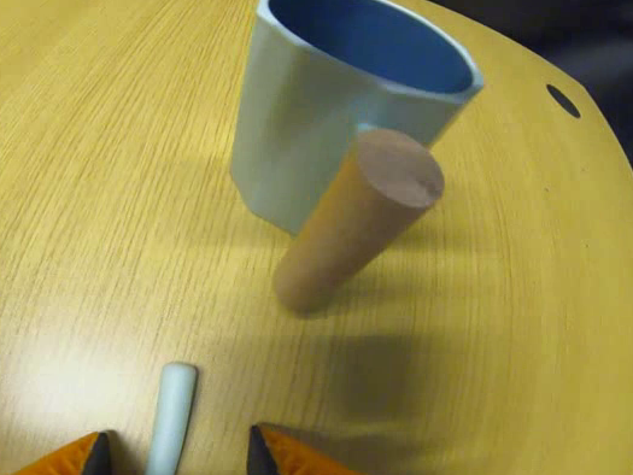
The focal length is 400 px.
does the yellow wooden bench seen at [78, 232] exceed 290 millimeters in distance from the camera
No
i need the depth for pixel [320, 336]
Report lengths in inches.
Close to 6.1 inches.
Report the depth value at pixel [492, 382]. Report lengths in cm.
That's 17.5 centimeters.
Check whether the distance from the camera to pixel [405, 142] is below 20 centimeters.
Yes
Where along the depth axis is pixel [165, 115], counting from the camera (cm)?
Depth: 18.4 centimeters.
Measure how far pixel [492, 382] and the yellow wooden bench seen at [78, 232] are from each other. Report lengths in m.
Roughly 0.217 meters in a straight line.
